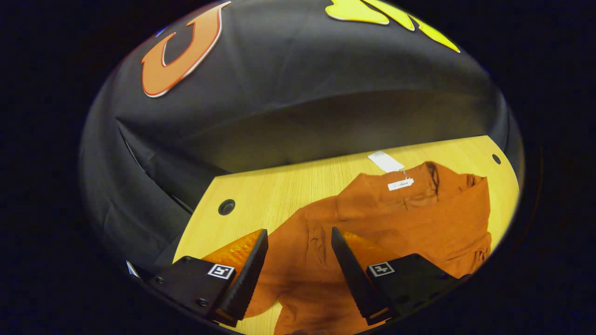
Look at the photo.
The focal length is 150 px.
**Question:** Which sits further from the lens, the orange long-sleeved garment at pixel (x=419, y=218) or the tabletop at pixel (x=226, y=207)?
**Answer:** tabletop

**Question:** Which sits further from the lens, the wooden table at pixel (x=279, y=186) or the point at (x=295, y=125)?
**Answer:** wooden table at pixel (x=279, y=186)

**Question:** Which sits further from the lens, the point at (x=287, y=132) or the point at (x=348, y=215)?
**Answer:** point at (x=287, y=132)

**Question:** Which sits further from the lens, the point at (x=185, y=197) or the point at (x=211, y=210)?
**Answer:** point at (x=185, y=197)

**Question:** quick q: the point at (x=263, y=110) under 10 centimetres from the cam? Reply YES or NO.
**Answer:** NO.

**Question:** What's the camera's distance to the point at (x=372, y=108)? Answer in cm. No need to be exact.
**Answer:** 24

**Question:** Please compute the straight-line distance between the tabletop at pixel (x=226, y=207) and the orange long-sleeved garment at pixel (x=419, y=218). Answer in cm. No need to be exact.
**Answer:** 43

